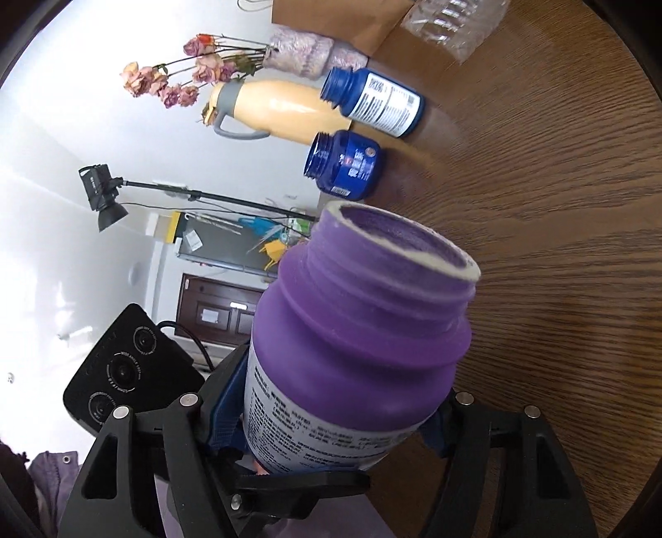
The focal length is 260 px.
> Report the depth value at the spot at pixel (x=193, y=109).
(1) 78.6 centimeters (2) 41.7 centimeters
1
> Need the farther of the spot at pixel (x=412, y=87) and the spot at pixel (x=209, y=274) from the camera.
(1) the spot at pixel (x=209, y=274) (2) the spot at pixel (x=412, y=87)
1
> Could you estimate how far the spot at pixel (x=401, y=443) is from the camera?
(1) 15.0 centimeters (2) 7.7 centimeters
1
